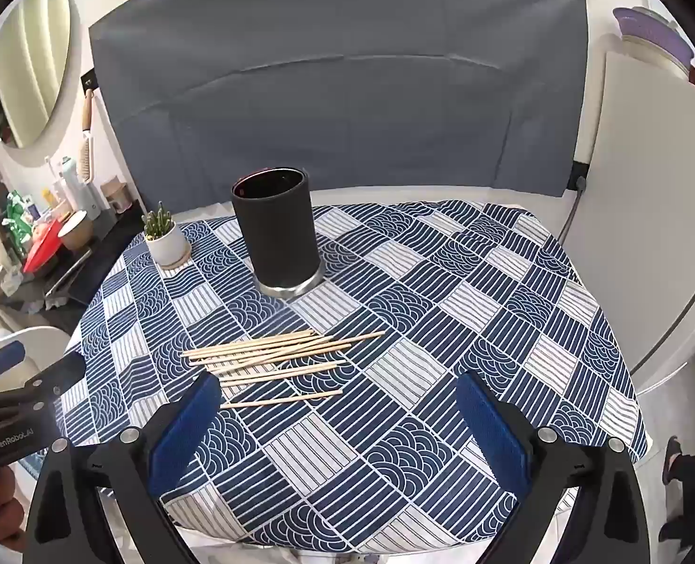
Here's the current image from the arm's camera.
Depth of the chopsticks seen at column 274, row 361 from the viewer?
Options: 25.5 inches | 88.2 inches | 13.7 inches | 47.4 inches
13.7 inches

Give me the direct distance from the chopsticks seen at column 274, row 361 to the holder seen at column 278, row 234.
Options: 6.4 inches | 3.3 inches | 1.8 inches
6.4 inches

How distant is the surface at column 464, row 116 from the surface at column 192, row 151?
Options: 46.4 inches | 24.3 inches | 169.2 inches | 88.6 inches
24.3 inches

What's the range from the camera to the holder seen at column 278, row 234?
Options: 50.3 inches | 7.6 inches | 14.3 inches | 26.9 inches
14.3 inches

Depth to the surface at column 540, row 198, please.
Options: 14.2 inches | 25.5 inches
25.5 inches

